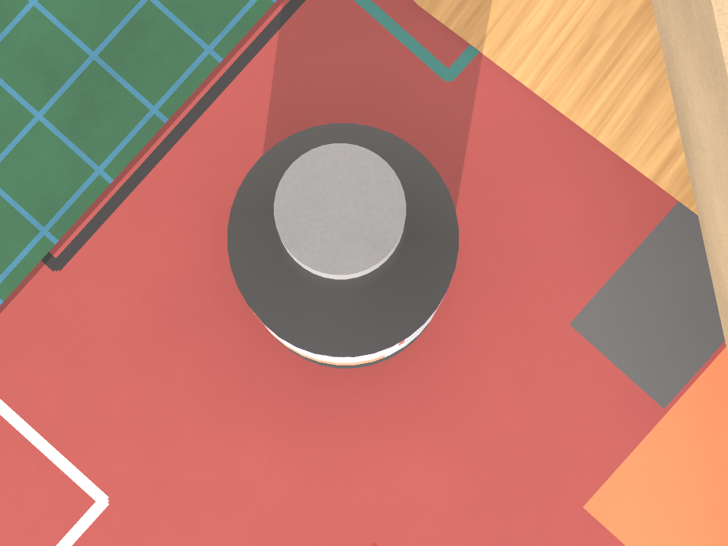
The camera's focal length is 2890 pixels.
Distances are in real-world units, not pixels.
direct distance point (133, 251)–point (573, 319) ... 5.4 inches
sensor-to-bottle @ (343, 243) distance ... 25.8 inches
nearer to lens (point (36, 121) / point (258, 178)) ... Point (258, 178)
